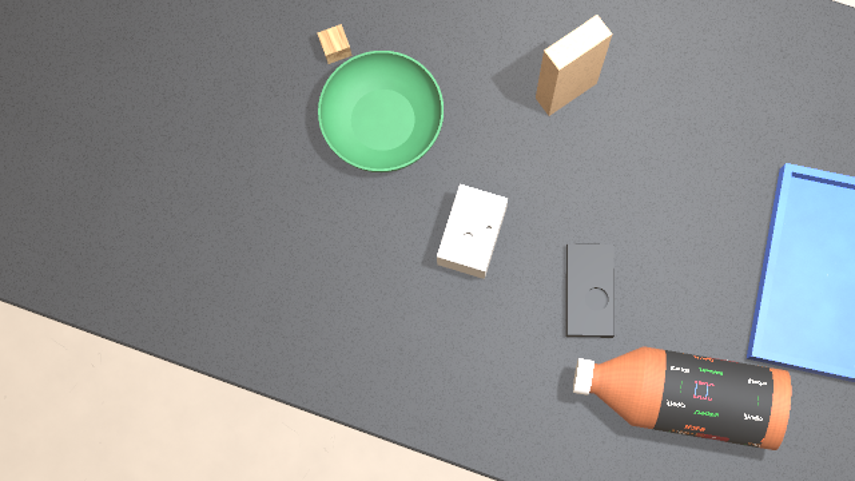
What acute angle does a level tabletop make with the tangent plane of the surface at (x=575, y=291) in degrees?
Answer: 1 degree
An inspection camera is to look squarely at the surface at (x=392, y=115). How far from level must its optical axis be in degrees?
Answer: 90 degrees
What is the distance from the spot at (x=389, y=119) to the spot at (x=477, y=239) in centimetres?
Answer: 15.1 centimeters
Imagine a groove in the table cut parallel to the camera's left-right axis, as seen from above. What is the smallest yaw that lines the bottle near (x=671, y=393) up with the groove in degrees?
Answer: 10 degrees
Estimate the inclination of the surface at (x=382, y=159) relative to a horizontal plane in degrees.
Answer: 32 degrees
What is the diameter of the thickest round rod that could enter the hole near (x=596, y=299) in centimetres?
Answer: 2.1 centimeters
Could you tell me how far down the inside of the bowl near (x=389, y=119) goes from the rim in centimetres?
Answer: 2.9 centimeters
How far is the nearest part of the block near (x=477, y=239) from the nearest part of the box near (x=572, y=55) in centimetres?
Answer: 9.6 centimeters
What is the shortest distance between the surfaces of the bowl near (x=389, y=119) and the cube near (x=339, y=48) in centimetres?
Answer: 1.4 centimeters
